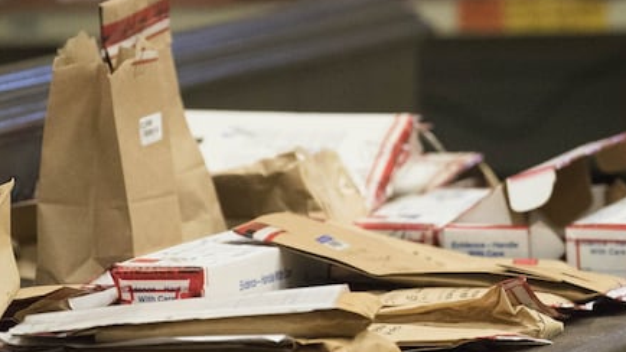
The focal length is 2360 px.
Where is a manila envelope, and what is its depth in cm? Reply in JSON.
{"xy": [424, 258], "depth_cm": 222.4}
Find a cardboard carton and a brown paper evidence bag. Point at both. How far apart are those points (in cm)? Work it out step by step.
Cardboard carton: at (208, 270), depth ~ 205.9 cm
Brown paper evidence bag: at (120, 149), depth ~ 219.4 cm
Difference across the image ~ 14.1 cm
Depth difference = 219.4 - 205.9 = 13.5 cm
Total distance = sqrt(difference across the image**2 + depth difference**2) = sqrt(14.1**2 + 13.5**2) = 19.5 cm
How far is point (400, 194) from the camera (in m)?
2.634
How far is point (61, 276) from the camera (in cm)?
221.4
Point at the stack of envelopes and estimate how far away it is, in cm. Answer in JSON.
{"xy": [217, 333], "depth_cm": 196.0}
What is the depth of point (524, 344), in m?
2.028
